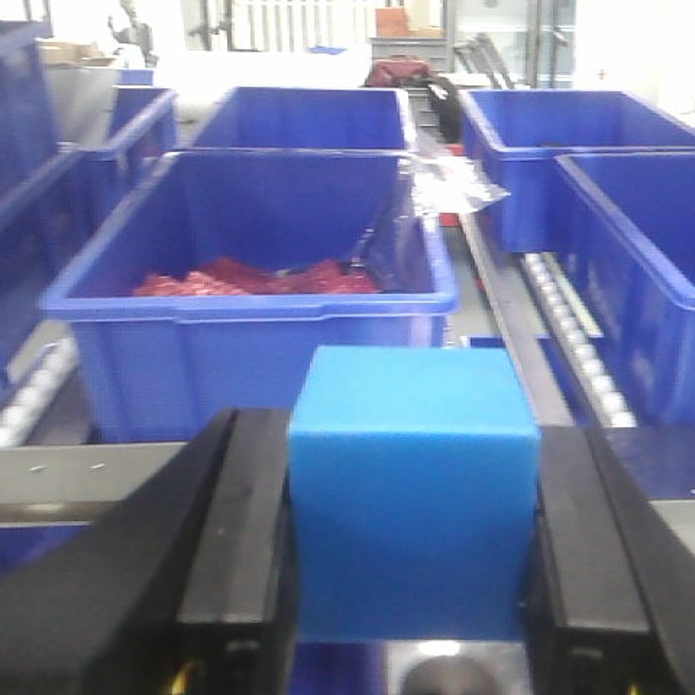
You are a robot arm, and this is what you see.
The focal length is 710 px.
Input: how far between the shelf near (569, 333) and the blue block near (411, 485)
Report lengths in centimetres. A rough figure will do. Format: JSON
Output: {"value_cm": 84}
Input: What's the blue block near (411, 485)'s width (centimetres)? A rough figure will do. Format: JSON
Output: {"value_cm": 3}
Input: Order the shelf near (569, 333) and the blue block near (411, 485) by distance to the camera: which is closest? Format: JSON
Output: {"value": "blue block"}
